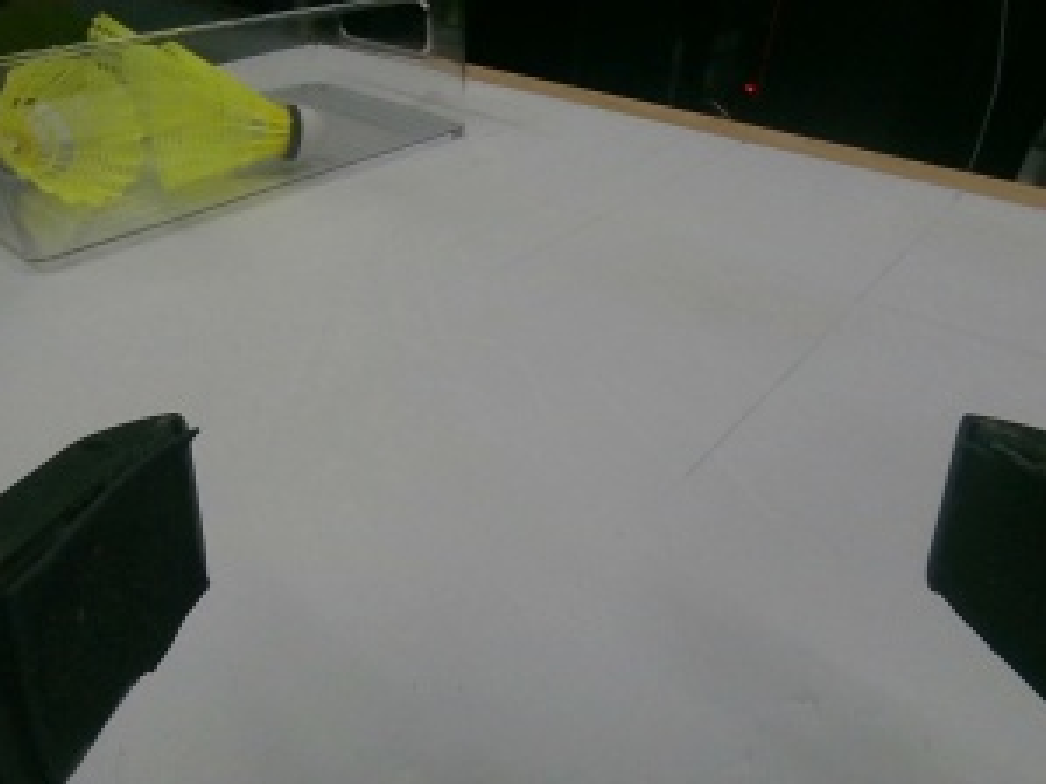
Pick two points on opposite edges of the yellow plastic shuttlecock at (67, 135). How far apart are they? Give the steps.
True span ≈ 4.9 cm
Edges: (40, 184), (104, 72)
Span in the image = √((104 - 40)² + (184 - 72)²) = 129 px
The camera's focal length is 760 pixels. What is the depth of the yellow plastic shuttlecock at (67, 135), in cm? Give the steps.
Distance from the camera = focal length · true span / span in the image = 760 · 4.9 / 129 = 28.9 cm
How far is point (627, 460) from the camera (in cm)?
21.6
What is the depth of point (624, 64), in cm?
146.8
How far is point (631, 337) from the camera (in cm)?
26.8
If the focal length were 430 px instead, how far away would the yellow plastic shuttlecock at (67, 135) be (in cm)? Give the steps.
Distance from the camera = focal length · true span / span in the image = 430 · 4.9 / 129 = 16.3 cm
